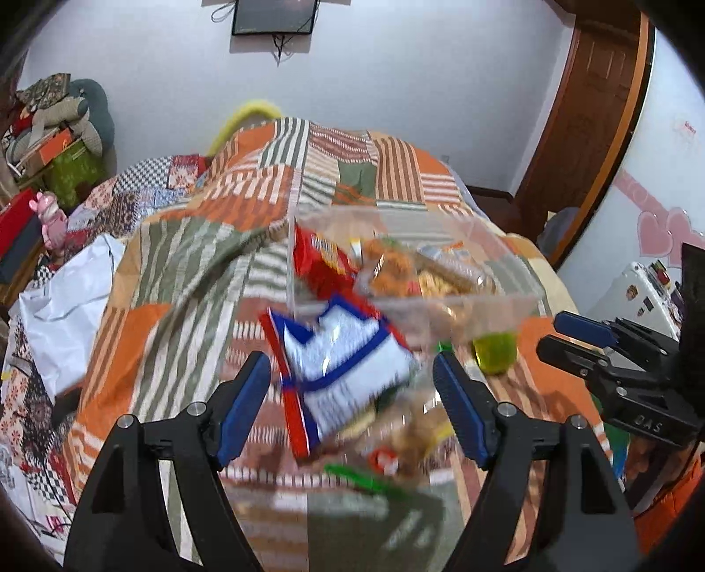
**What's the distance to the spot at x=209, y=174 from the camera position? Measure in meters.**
Roughly 0.638 meters.

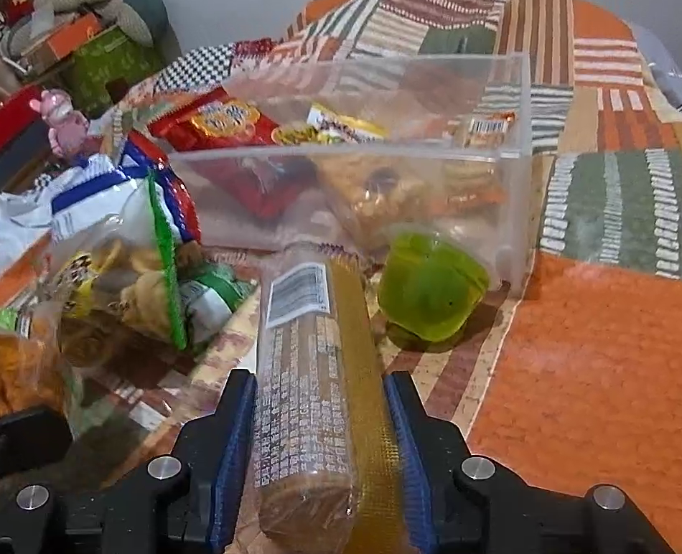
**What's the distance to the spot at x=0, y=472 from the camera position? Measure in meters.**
Roughly 0.088 meters.

